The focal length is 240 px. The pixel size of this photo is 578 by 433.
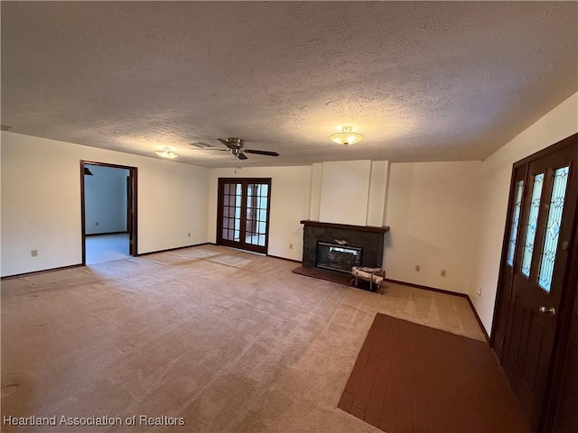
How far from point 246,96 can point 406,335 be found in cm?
300

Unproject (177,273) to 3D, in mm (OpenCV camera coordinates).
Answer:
(-2051, 1055, 4391)

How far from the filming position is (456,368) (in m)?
2.22

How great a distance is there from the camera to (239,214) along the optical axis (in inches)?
263

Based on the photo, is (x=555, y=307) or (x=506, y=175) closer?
(x=555, y=307)

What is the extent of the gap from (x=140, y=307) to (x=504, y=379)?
392 cm

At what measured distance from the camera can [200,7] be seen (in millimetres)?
996

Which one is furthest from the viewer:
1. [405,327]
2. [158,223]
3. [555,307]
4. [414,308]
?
[158,223]

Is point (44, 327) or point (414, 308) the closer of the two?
point (44, 327)

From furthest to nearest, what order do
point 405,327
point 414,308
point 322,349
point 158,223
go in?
point 158,223 > point 414,308 > point 405,327 > point 322,349

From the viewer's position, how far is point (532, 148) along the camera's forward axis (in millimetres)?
2131

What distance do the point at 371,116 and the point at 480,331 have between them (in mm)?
2897

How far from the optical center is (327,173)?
492cm

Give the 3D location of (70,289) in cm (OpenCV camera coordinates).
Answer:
(-317, 106, 347)

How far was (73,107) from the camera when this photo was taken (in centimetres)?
233

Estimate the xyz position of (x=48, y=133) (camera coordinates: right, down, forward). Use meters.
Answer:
(-3.58, -1.23, 3.55)

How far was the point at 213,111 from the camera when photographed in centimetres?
223

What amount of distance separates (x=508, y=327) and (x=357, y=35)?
2.79 metres

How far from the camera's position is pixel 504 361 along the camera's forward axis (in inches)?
87.5

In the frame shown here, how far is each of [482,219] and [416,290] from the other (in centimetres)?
157

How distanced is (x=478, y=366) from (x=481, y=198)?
8.40ft

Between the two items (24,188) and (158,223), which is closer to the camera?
(24,188)

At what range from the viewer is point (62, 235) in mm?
4234
